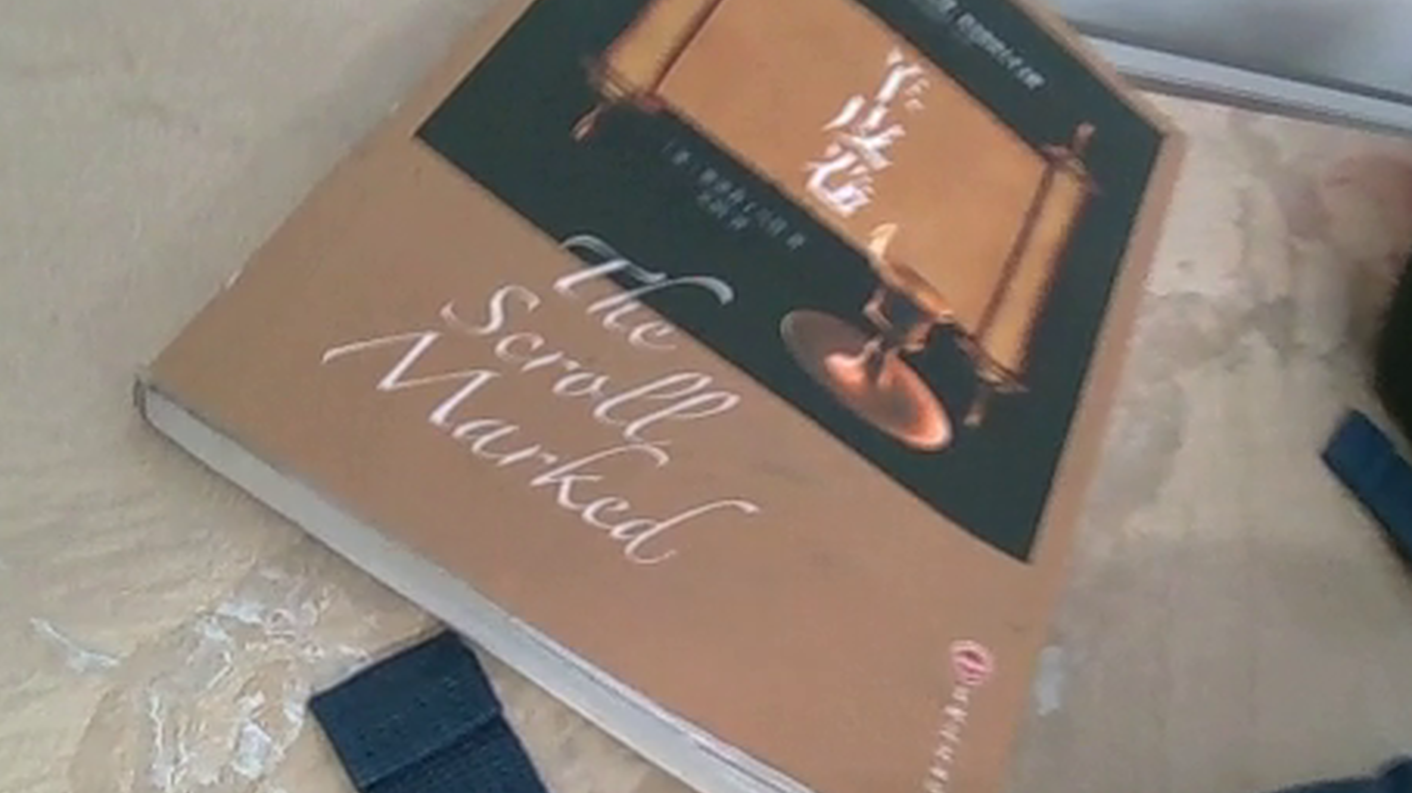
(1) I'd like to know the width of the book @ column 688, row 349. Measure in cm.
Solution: approximately 14.5 cm
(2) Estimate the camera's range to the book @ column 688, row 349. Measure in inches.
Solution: approximately 8.4 in
